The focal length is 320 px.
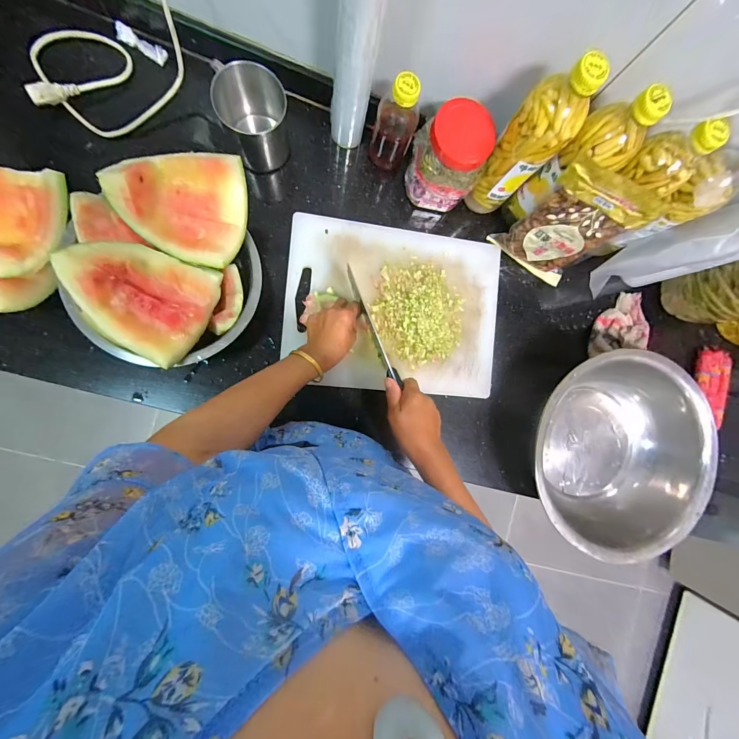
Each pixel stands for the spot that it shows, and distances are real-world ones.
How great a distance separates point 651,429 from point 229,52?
1014 mm

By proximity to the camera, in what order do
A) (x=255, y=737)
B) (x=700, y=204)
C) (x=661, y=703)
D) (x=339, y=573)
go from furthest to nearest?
(x=661, y=703) > (x=700, y=204) > (x=339, y=573) > (x=255, y=737)

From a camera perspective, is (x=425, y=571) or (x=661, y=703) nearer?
(x=425, y=571)

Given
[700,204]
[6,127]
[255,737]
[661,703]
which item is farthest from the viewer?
[661,703]

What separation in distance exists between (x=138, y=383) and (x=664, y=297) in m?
1.044

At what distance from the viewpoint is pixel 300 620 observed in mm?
134

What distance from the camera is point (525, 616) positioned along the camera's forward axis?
6.53 inches

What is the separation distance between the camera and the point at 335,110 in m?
0.521

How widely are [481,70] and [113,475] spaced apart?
81.0 cm

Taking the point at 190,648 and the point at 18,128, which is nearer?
the point at 190,648

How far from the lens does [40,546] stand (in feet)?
0.521

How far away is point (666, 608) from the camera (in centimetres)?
177.4

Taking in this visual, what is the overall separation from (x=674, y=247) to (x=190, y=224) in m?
0.762

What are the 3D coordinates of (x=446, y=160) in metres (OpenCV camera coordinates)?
(0.117, -0.318, 0.485)

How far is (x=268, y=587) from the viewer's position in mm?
140

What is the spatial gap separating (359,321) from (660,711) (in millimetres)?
2660

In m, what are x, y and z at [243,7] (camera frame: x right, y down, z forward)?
(-0.181, -0.520, 0.458)

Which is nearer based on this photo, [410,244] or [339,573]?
[339,573]

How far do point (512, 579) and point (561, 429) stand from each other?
56.6 cm

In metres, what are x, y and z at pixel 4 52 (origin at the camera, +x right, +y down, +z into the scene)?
(-0.611, -0.531, 0.532)

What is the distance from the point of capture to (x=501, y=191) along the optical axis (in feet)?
1.775

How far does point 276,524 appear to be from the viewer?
0.515ft

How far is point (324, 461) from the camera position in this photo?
20.6cm
